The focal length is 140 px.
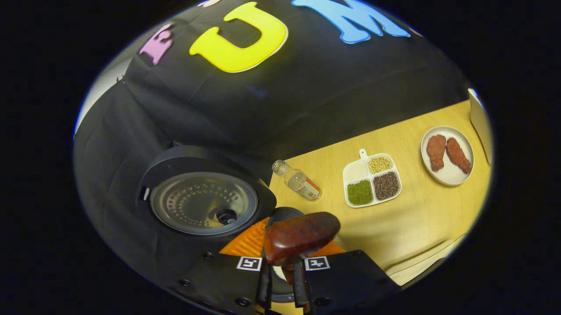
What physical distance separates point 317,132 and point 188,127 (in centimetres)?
57.7

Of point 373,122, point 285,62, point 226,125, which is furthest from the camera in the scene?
point 226,125

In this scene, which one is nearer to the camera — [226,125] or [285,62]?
[285,62]

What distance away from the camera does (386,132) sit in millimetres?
370

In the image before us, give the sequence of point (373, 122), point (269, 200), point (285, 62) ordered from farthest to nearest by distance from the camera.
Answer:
1. point (373, 122)
2. point (285, 62)
3. point (269, 200)

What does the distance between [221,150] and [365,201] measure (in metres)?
0.618

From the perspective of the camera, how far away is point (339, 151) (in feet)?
1.552

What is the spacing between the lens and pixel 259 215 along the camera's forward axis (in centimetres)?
25.0

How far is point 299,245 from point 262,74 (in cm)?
46.0

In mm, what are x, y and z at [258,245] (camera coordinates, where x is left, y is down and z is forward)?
(17, 71, 85)

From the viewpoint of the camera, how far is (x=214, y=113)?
1.558 feet

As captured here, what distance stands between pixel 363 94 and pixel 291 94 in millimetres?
239

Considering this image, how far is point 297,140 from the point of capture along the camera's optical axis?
54.3 cm

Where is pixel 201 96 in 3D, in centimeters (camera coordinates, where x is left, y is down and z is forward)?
(30.3, -28.0, 41.2)

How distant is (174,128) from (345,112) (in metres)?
0.771

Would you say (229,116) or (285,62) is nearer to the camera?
(285,62)

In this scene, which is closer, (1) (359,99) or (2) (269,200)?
(2) (269,200)

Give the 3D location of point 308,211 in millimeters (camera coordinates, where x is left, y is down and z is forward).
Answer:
(-82, 176, 404)

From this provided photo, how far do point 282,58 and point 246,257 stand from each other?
470mm

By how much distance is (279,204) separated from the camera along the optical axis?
501mm

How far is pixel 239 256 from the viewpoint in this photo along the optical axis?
6.3 centimetres

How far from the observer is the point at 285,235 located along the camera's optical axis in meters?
0.062

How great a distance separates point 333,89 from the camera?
0.361 meters
